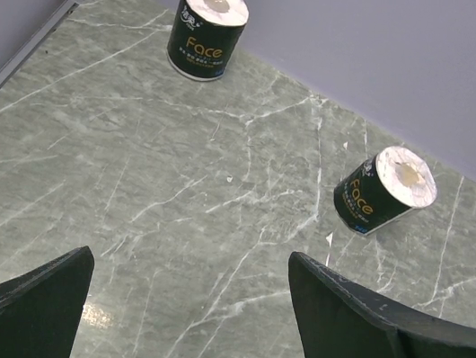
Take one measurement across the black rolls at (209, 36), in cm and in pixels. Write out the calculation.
Physical span ≈ 9.5 cm
Opposite edges: (173, 26), (235, 44)
Span in pixels = √((235 − 173)² + (44 − 26)²) = 65 px
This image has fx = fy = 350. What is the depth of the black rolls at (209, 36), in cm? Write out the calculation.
Depth = focal length × physical span / span in pixels = 350 × 9.5 / 65 = 51.2 cm
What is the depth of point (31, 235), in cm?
39.3
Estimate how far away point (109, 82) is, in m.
0.509
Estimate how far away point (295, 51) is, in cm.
61.7
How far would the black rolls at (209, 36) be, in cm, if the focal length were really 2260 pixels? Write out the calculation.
Depth = focal length × physical span / span in pixels = 2260 × 9.5 / 65 = 330.3 cm
